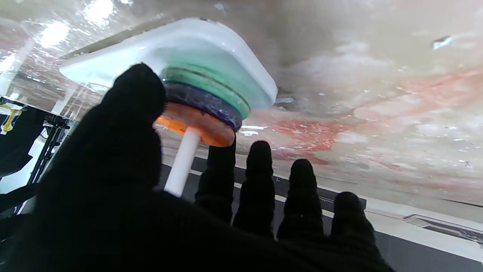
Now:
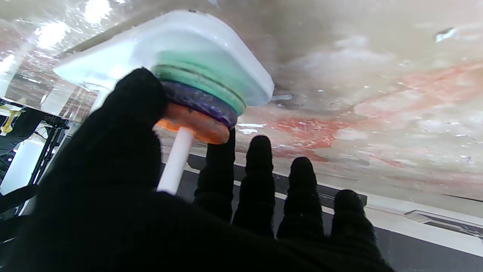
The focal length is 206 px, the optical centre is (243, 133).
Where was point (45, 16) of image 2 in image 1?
[53, 18]
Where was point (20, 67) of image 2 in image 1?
[24, 67]
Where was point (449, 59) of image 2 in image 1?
[446, 66]
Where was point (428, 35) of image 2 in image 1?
[426, 43]
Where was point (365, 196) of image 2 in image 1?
[364, 200]
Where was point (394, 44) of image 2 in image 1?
[393, 50]
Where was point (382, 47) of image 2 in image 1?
[382, 53]
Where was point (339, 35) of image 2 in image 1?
[340, 41]
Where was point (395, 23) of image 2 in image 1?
[394, 31]
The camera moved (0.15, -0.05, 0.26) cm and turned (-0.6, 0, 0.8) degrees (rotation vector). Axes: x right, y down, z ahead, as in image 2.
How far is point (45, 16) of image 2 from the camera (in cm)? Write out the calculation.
Same point in image 1: (53, 18)
Lens distortion: too large to triangulate
Depth by eye ≈ 11.5 cm
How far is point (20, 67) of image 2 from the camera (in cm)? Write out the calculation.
Same point in image 1: (24, 67)
Lens distortion: too large to triangulate
Depth by eye ≈ 22.8 cm
